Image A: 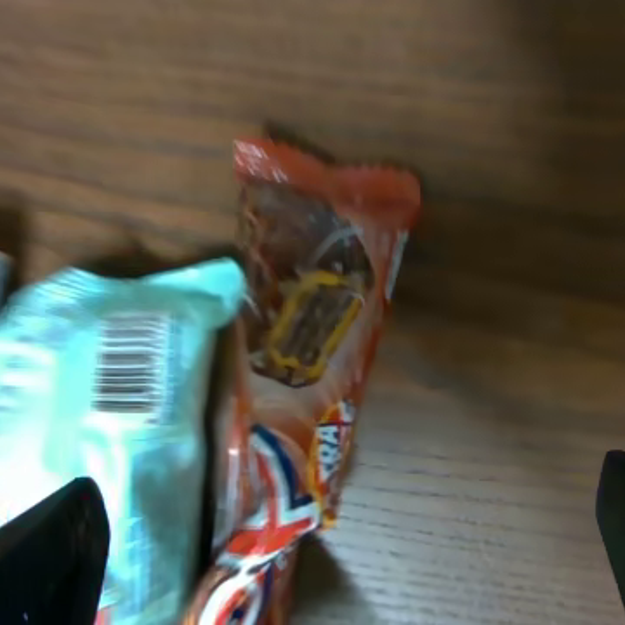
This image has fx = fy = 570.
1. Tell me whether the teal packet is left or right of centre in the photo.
left
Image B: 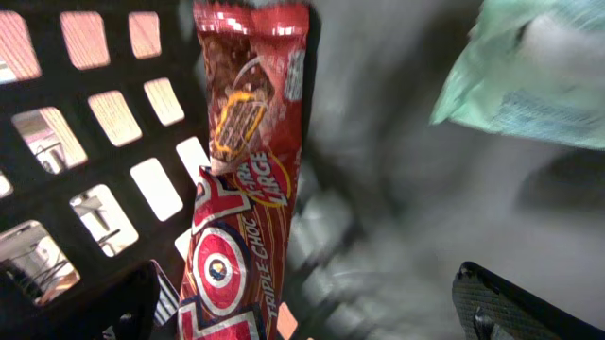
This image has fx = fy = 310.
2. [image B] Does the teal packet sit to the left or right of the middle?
right
